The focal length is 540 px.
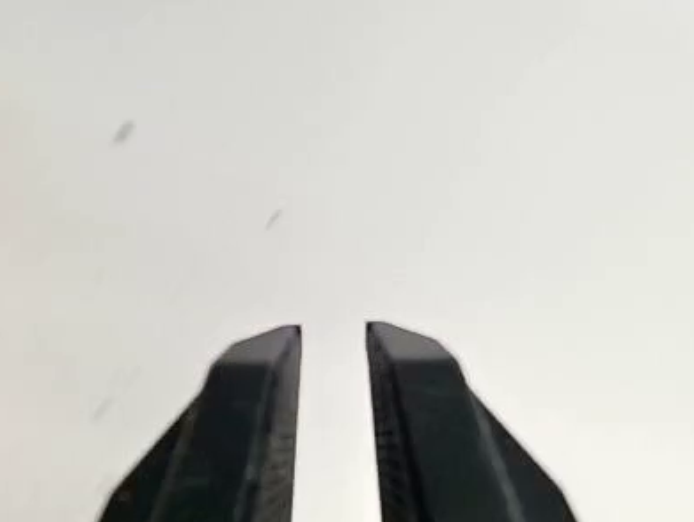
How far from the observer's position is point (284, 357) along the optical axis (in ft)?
0.255

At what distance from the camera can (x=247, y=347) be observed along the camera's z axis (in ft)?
0.261

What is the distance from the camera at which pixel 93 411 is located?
0.128 metres

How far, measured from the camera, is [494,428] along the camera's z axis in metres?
0.067

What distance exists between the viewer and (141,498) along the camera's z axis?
6.0 centimetres
